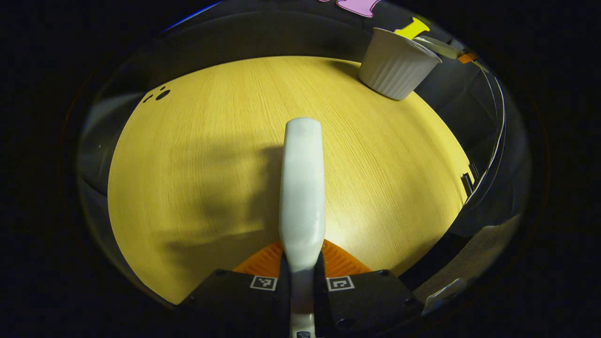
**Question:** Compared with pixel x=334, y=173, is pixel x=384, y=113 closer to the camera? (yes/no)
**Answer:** no

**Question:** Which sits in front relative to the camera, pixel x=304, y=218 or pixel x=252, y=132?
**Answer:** pixel x=304, y=218

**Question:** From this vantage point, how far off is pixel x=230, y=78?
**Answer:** ~28.5 centimetres

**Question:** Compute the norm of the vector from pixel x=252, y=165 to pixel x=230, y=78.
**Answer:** ~30.2 centimetres

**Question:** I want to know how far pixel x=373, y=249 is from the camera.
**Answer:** ~16.7 centimetres

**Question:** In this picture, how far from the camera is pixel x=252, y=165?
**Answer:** ~19.7 centimetres

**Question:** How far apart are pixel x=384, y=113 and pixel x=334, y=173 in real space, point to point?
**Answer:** ~24.3 centimetres

